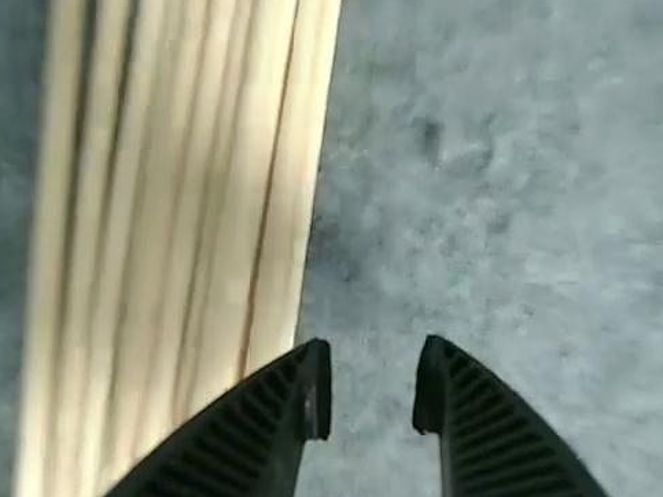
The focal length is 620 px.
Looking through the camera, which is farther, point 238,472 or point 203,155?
point 203,155

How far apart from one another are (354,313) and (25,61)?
0.295 feet

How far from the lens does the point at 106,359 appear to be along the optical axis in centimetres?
13.6

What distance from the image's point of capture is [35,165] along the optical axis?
138mm

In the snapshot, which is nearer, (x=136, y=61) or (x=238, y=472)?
(x=238, y=472)

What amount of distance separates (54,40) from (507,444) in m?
0.121

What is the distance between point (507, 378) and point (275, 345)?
0.054m

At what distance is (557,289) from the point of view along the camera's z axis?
0.141 metres

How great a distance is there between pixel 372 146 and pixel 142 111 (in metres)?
0.051

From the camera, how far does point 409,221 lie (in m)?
0.141

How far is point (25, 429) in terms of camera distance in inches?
5.37

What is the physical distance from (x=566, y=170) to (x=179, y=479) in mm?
105

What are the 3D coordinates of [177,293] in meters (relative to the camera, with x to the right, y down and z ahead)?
(-0.033, 0.010, 0.138)

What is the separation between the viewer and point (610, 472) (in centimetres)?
14.2

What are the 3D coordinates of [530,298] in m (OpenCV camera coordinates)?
(0.046, 0.012, 0.141)

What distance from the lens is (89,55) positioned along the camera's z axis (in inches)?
5.45

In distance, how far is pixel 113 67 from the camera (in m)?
0.137

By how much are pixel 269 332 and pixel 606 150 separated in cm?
8.8

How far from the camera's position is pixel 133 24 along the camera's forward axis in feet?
0.454

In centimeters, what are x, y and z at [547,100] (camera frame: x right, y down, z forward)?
(5.0, -3.4, 14.1)
